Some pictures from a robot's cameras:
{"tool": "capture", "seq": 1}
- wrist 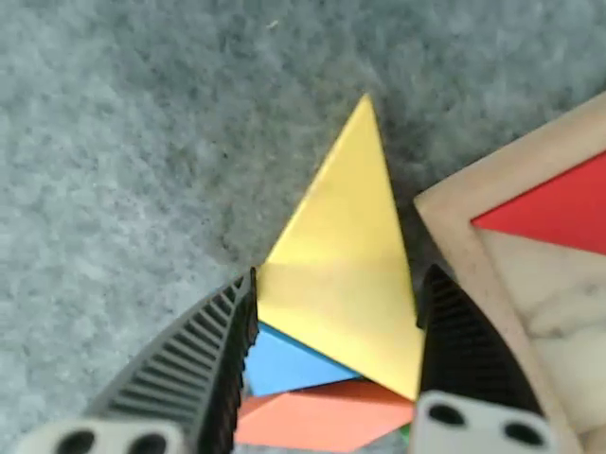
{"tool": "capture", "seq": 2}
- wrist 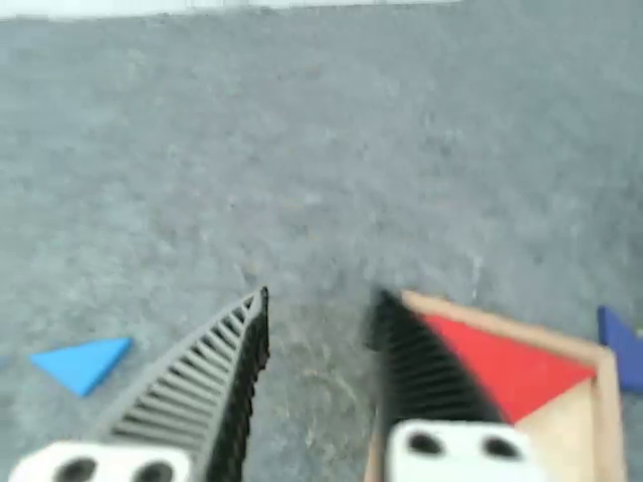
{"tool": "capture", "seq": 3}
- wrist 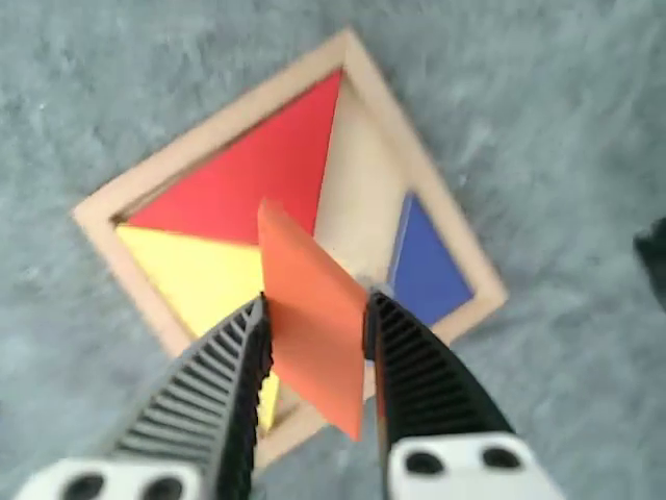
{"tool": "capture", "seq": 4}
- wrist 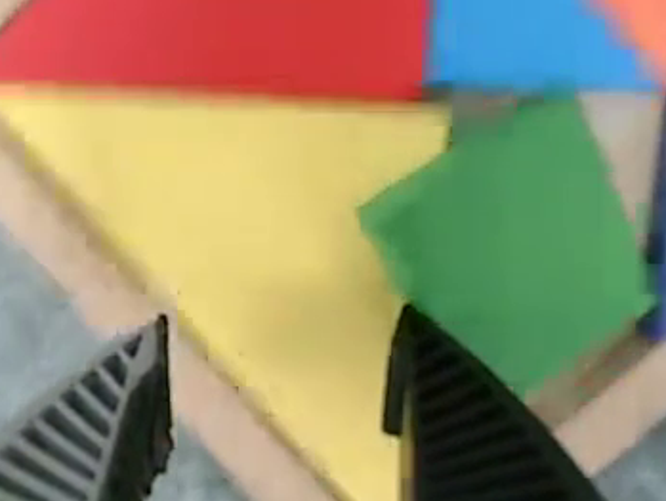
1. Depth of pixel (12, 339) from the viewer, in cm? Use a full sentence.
Measured from the camera, pixel (12, 339) is 13.0 cm away.
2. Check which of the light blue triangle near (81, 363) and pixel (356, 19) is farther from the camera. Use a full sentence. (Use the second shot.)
Out of the light blue triangle near (81, 363) and pixel (356, 19), the one further from the camera is pixel (356, 19).
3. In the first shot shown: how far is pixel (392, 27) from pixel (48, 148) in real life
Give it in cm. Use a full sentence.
The segment joining pixel (48, 148) and pixel (392, 27) has a length of 9.3 cm.
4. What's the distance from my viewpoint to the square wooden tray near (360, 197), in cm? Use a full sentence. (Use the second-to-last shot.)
Looking through the camera, the square wooden tray near (360, 197) is about 15.7 cm away.
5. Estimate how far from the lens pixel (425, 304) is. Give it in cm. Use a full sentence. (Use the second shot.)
The z-distance from the camera to pixel (425, 304) is 21.7 cm.
